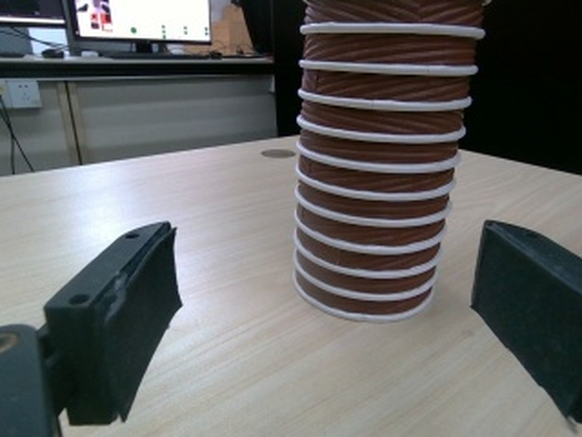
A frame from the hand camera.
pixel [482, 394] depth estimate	6.8 inches
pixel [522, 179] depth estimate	18.3 inches
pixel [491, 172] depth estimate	19.5 inches
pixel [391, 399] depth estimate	6.6 inches
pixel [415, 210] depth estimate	7.6 inches
